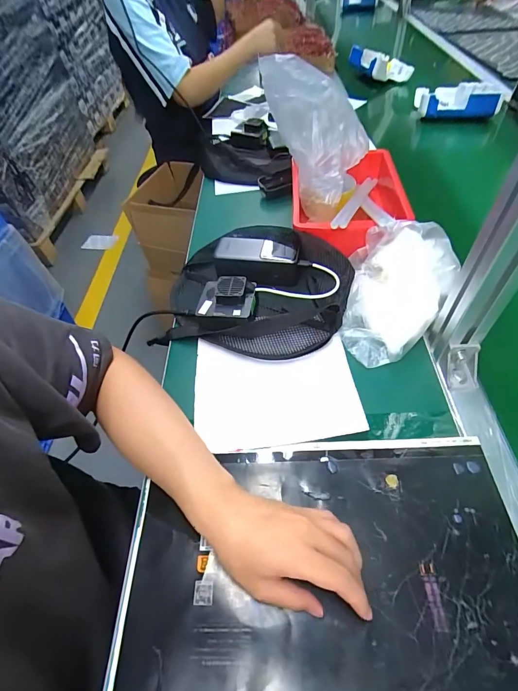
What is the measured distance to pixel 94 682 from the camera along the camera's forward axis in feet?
1.078

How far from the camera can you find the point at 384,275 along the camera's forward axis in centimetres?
49.4

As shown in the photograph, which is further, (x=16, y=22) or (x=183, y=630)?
(x=16, y=22)

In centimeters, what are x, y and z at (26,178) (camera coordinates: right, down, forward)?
(-118.7, -85.5, 180.2)

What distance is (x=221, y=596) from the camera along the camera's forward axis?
1.032ft

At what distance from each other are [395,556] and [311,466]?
108mm

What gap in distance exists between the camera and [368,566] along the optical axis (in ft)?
1.051

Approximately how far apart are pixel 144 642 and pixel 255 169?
0.794 meters

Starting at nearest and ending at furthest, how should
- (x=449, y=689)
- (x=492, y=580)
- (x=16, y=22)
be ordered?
1. (x=449, y=689)
2. (x=492, y=580)
3. (x=16, y=22)

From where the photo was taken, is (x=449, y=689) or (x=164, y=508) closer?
(x=449, y=689)

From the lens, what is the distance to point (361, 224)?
51.3 centimetres

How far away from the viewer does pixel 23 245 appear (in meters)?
1.066

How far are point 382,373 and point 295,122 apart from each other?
1.659ft

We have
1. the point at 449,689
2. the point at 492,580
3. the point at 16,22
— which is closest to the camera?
the point at 449,689

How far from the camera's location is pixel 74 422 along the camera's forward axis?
0.311m

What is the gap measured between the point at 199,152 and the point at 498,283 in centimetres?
89.3

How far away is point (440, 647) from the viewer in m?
0.283

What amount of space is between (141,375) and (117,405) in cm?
4.8

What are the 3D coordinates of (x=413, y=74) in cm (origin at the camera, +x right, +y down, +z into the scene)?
(46.3, -81.1, 105.7)

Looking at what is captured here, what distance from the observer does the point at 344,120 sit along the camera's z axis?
564 millimetres

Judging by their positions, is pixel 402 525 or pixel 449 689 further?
pixel 402 525

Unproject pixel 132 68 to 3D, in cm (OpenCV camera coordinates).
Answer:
(-35.9, -78.7, 100.4)

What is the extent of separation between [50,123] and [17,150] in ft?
1.275
